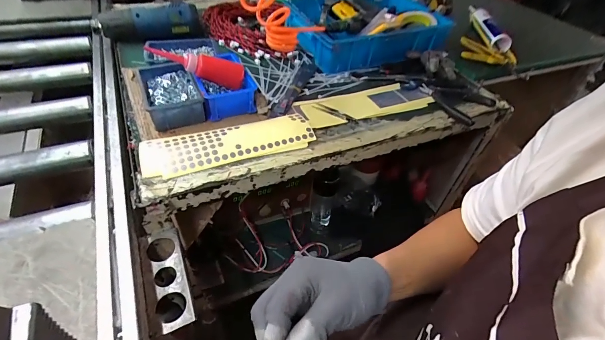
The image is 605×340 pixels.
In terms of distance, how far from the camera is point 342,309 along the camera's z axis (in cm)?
26.7

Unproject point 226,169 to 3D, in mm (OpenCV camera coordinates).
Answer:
(-121, -1, 508)

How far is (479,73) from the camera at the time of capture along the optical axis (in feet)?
2.724

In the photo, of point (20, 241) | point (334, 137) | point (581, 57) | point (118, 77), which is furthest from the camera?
point (581, 57)

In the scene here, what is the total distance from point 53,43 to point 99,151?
0.507 metres

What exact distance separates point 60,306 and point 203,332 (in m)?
0.441

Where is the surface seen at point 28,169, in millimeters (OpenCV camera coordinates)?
(-457, -1, 531)

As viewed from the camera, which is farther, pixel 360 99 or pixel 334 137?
pixel 360 99

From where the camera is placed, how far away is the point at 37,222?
44.8 centimetres

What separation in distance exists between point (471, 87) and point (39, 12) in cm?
128.8

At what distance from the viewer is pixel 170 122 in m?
0.546

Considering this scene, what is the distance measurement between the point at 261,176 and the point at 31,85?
0.627 meters

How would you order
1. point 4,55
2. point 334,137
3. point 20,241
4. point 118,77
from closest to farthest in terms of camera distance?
point 20,241
point 334,137
point 118,77
point 4,55

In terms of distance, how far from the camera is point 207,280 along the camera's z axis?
2.721ft

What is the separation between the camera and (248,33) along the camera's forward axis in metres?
0.822

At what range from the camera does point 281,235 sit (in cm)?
90.9

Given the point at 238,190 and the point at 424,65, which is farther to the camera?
the point at 424,65

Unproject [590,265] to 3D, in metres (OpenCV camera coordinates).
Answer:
(0.168, 0.056, 0.187)

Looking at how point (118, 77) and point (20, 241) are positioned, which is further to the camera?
point (118, 77)

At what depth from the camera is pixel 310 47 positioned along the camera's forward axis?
0.788m

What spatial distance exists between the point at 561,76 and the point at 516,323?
153.8 centimetres

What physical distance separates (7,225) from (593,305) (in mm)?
634

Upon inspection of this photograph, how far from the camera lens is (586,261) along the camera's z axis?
7.42 inches
